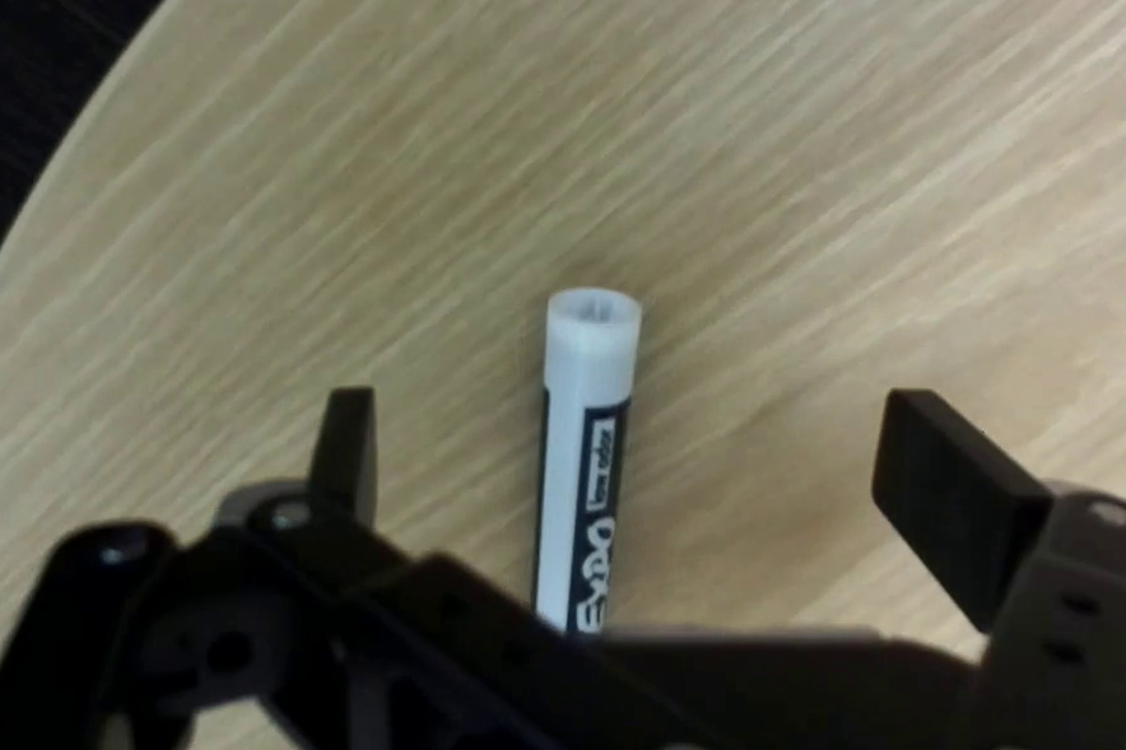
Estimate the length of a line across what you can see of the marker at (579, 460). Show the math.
Real span: about 1.6 cm
Edges: (542, 456), (622, 465)
Span in pixels = sqrt((622 - 542)^2 + (465 - 456)^2) = 81 px
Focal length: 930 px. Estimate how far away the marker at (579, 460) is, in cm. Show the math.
Distance = focal length * real span / span in pixels = 930 * 1.6 / 81 = 18.4 cm
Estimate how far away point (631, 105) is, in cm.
17.7
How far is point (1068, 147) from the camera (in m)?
0.181
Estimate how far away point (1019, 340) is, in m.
0.198
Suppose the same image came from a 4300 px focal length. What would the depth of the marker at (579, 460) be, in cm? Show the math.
Distance = focal length * real span / span in pixels = 4300 * 1.6 / 81 = 84.9 cm
